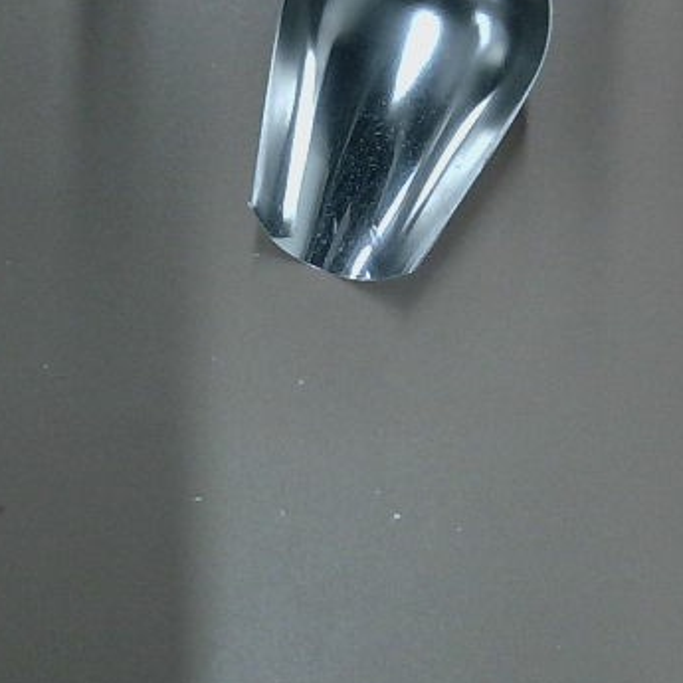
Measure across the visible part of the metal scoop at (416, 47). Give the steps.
True size ≈ 10.0 cm
Opposite edges: (279, 18), (539, 74)
Size in the image = √((539 − 279)² + (74 − 18)²) = 266 px
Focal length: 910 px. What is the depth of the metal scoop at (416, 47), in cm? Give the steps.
Depth = focal length × true size / size in the image = 910 × 10.0 / 266 = 34.2 cm
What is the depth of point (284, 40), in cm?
34.6
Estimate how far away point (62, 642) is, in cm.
37.4
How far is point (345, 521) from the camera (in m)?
0.378
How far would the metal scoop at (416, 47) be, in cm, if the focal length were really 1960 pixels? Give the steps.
Depth = focal length × true size / size in the image = 1960 × 10.0 / 266 = 73.7 cm
